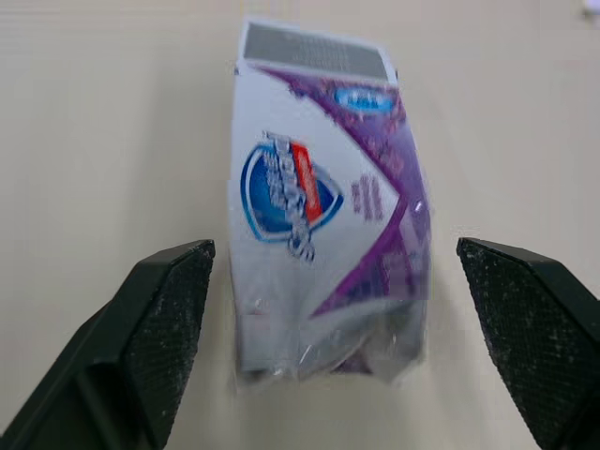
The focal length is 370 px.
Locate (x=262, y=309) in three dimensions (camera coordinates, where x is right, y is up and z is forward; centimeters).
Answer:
(-0.9, -2.0, 8.6)

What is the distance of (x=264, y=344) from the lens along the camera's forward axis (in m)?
0.087

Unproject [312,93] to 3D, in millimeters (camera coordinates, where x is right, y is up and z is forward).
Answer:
(3, 42, 114)

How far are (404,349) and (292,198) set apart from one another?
0.052 m

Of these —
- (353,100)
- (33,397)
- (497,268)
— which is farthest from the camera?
(353,100)

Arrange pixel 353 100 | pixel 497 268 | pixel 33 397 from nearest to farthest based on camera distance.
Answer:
1. pixel 33 397
2. pixel 497 268
3. pixel 353 100

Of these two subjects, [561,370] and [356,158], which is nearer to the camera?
[561,370]

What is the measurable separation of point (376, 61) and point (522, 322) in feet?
0.339

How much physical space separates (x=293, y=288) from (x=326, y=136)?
0.150 ft

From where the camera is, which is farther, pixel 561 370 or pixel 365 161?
pixel 365 161

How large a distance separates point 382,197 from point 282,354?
0.050 m

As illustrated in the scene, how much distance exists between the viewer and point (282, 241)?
9.3 cm

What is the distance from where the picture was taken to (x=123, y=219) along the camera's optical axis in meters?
0.133

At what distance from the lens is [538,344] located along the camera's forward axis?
68 mm

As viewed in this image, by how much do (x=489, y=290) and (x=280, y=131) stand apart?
0.069 meters

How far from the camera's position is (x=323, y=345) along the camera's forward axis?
9.0 centimetres

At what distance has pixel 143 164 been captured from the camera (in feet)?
0.473

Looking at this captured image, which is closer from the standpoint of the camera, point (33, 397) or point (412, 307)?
point (33, 397)

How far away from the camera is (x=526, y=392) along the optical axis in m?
0.072

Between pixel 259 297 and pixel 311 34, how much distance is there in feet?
0.352

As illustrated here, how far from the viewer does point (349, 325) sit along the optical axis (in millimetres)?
91

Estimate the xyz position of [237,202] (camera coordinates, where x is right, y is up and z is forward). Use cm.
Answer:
(-1.7, 0.6, 9.5)

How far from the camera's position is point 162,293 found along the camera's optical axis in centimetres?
6.8
